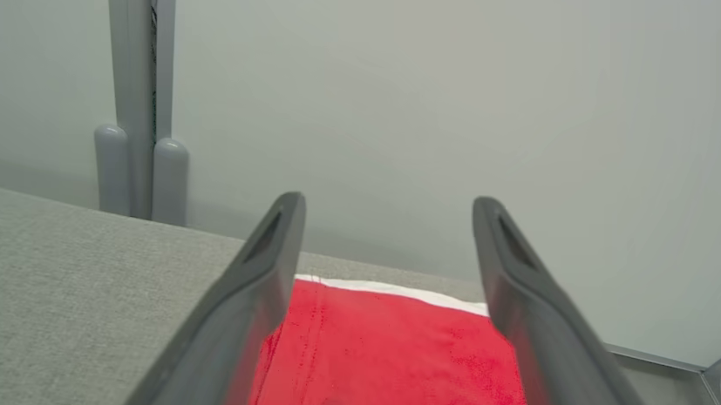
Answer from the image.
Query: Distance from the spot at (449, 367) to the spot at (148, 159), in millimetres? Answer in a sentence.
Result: Measured point to point, the spot at (148, 159) and the spot at (449, 367) are 454 mm apart.
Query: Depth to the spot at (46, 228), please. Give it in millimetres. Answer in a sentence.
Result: The spot at (46, 228) has a depth from the camera of 257 mm.
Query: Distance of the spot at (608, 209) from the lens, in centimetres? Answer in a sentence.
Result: The estimated depth of the spot at (608, 209) from the camera is 55.8 cm.
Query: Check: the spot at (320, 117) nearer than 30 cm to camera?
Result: No.
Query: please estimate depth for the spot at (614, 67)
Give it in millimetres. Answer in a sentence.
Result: The spot at (614, 67) has a depth from the camera of 435 mm.
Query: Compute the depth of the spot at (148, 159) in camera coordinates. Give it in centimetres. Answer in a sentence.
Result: In camera coordinates, the spot at (148, 159) has a depth of 53.5 cm.
